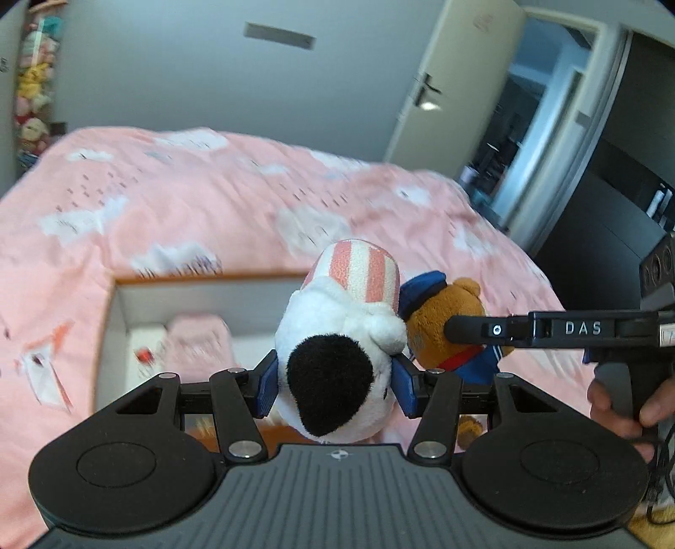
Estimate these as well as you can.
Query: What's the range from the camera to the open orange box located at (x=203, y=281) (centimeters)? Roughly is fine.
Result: Around 37 centimeters.
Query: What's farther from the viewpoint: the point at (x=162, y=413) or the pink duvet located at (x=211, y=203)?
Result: The pink duvet located at (x=211, y=203).
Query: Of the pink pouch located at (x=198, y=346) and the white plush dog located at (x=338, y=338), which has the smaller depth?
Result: The white plush dog.
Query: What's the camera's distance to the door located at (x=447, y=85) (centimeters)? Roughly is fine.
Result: Around 182 centimeters.
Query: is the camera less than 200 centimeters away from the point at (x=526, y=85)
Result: No.
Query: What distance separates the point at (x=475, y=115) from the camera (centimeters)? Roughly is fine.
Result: Around 208 centimeters.
